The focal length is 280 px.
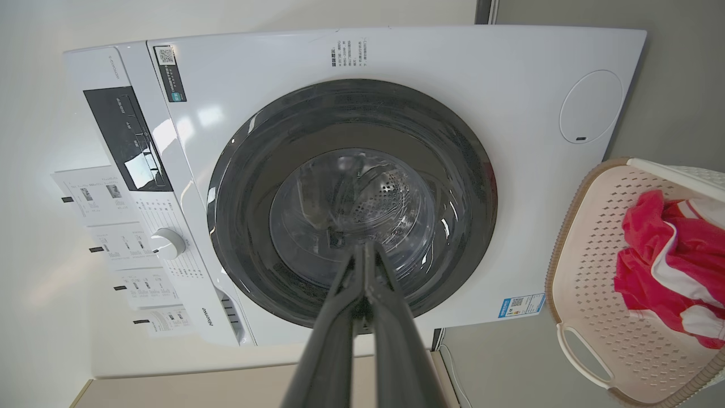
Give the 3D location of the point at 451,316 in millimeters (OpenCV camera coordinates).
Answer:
(223, 231, 705)

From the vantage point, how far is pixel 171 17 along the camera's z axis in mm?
679

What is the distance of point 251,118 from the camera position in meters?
0.418

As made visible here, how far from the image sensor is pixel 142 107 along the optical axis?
433 millimetres

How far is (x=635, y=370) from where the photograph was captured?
0.388 metres

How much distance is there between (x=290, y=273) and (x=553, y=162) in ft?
1.807

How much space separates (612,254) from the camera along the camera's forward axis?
1.565ft

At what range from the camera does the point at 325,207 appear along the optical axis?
1.863ft

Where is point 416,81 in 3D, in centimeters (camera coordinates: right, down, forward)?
(7.9, -21.4, 42.0)

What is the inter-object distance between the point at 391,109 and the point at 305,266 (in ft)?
1.165

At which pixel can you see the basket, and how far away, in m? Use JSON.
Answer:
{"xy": [589, 254], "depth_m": 0.480}

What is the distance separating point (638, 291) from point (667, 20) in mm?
426

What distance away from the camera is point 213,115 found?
1.430ft

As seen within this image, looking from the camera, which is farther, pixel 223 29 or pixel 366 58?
pixel 223 29

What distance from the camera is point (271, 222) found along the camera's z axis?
0.524 metres

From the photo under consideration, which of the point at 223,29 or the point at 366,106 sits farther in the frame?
the point at 223,29

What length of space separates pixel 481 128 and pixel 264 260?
1.515 ft
